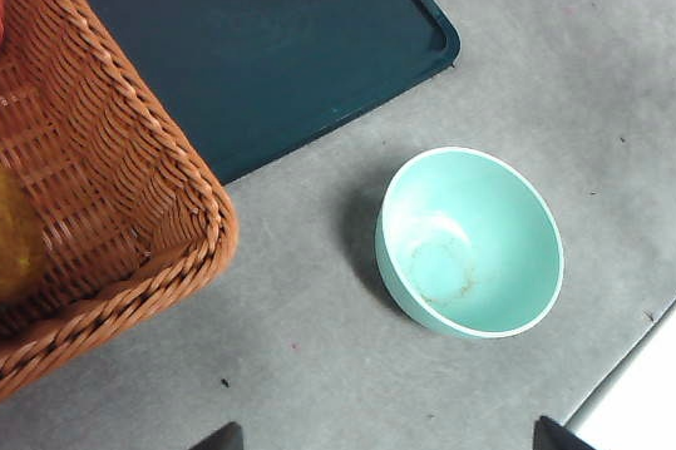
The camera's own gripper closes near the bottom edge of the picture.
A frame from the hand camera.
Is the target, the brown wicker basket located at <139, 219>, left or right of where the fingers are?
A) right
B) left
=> B
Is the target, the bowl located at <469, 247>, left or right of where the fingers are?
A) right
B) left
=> A
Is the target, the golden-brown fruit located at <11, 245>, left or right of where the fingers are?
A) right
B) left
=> B
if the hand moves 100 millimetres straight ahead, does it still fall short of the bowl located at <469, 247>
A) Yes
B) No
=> A
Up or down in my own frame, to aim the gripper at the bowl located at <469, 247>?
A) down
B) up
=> A
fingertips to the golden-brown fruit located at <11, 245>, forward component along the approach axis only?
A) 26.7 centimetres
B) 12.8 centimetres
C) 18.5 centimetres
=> B
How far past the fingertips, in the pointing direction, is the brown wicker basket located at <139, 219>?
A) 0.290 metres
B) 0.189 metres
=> B
